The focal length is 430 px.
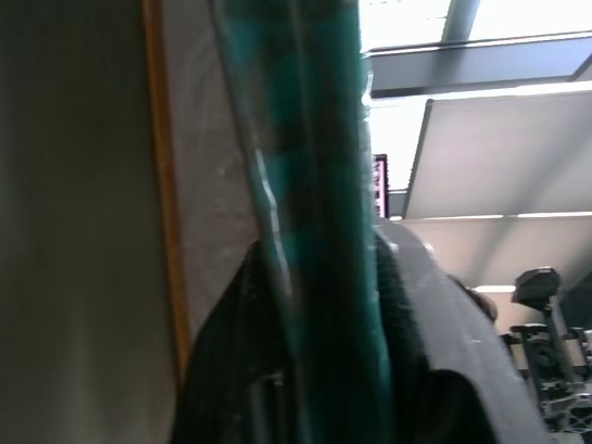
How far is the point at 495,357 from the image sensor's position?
0.062m

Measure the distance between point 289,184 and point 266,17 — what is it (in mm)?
25

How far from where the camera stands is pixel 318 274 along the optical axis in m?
0.066

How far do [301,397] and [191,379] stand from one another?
0.017 meters

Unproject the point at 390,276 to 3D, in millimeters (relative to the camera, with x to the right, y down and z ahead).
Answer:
(15, 8, 67)

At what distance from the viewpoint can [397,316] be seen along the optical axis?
64 mm

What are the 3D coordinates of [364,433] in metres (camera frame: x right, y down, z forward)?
(0.010, 0.032, 0.065)

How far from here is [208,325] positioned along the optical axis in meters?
0.067

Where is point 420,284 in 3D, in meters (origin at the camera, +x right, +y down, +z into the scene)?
(0.019, 0.010, 0.067)

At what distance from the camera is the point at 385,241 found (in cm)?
7.1

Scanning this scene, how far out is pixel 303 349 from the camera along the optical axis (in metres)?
0.068

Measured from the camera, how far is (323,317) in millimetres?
67

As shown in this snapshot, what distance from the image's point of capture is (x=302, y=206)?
65 mm

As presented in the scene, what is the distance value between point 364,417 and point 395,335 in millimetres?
14

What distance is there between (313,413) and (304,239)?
0.089 ft

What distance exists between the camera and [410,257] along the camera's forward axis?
7.0cm
